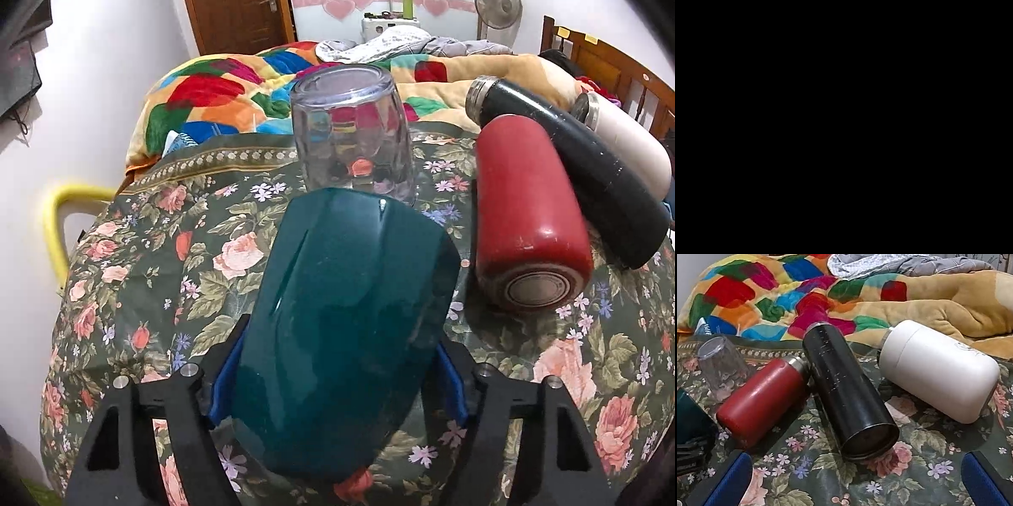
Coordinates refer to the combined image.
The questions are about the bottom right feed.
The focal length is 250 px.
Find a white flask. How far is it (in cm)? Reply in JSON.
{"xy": [939, 375], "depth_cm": 25.1}
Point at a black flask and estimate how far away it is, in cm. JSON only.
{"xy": [850, 392], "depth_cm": 24.8}
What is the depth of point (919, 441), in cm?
26.8
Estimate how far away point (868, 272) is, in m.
0.81
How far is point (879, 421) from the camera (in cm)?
22.0
